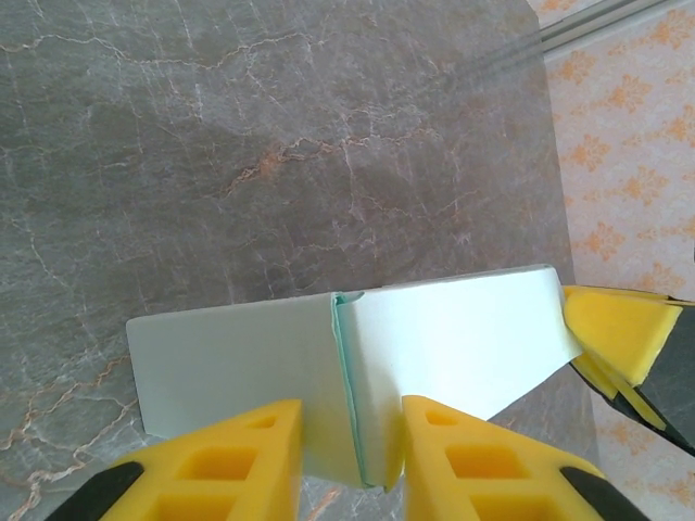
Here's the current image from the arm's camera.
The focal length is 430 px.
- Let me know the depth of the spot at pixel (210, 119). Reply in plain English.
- 18.7 cm from the camera.
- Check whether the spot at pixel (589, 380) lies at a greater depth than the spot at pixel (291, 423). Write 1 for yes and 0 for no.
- 1
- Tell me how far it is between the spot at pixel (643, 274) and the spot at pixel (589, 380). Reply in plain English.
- The distance is about 49.4 cm.
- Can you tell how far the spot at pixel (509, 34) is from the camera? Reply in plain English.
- Somewhere near 53.7 cm.
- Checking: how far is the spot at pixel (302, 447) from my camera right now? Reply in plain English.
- Depth: 9.6 cm.
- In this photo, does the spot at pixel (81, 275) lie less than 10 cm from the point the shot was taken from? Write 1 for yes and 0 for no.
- 0
